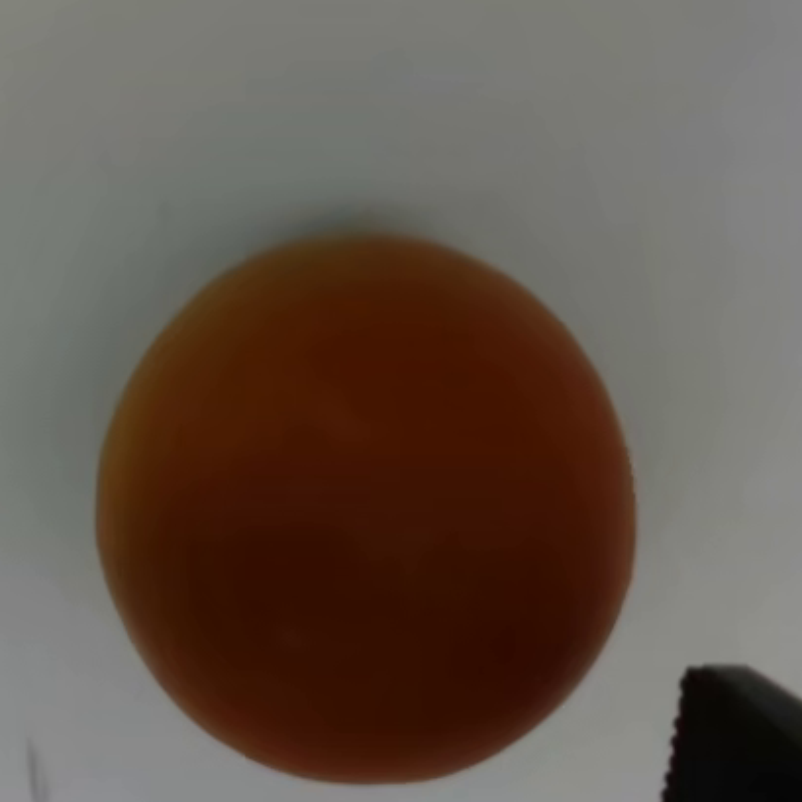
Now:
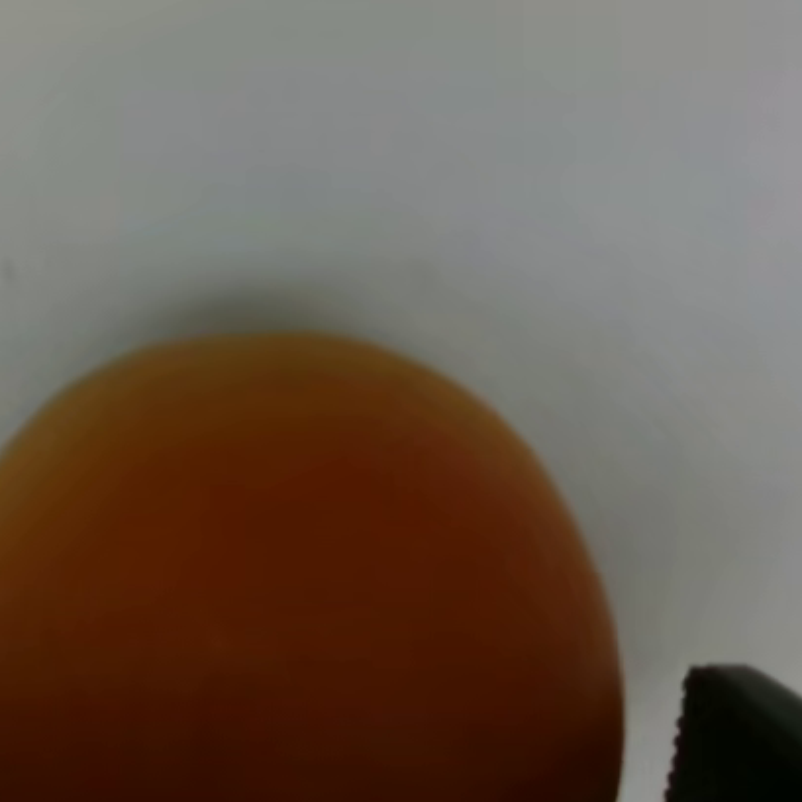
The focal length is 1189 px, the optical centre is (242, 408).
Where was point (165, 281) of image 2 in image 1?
[279, 234]
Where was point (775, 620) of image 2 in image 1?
[747, 497]
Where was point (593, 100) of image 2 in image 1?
[603, 97]
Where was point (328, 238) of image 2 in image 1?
[402, 201]
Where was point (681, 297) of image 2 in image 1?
[672, 246]
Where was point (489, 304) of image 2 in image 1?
[524, 252]
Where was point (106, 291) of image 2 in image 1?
[235, 241]
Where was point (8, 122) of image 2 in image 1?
[166, 116]
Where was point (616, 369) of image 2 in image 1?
[622, 301]
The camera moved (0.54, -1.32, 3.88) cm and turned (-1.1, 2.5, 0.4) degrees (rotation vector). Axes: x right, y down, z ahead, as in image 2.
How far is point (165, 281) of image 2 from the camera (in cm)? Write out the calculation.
Match in image 1: (279, 234)
Lens distortion: small
Corrected for the turn = (279, 234) rotated by (1.1, -2.5, -0.4) degrees = (226, 211)
Shift in y = 211 - 281 = -70 px
Pixels from centre = 211 - 408 = -197 px
Depth = (focal length * move down - pixels from centre * move ahead) / shift = (1189 * (-1.32) - (-197) * 3.88) / (-70) = (-1569.48 - (-764.36)) / (-70) = -805.12 / (-70) = 11.5 cm
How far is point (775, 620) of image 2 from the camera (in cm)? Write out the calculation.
Match in image 1: (747, 497)
Lens distortion: small
Corrected for the turn = (747, 497) rotated by (1.1, -2.5, -0.4) degrees = (687, 469)
Shift in y = 469 - 620 = -151 px
Pixels from centre = 469 - 408 = 61 px
Depth = (focal length * move down - pixels from centre * move ahead) / shift = (1189 * (-1.32) - 61 * 3.88) / (-151) = (-1569.48 - 236.68) / (-151) = -1806.16 / (-151) = 12.0 cm
